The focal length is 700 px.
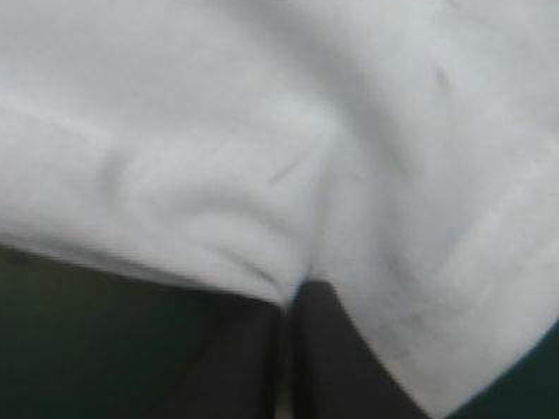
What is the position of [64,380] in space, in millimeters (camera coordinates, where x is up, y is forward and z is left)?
(-26, 111, 33)

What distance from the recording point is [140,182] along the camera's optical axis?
0.320ft

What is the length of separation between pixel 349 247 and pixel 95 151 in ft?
0.138

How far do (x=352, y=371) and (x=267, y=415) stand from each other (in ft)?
0.053

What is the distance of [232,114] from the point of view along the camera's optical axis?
0.100 meters

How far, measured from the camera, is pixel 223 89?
9.9 centimetres

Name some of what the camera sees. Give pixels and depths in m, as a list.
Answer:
- T-shirt (301, 127): 0.102 m

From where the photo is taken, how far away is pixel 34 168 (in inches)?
3.72

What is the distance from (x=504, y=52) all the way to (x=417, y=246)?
3.3 centimetres

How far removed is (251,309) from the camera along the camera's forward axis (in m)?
0.105

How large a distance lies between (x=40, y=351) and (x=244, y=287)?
0.032 meters

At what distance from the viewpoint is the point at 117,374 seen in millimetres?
112

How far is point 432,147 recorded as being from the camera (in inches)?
4.18

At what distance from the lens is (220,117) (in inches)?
3.93

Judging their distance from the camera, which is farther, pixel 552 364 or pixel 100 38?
pixel 552 364

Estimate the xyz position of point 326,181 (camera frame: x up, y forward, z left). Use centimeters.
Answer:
(0.4, 10.6, -0.7)
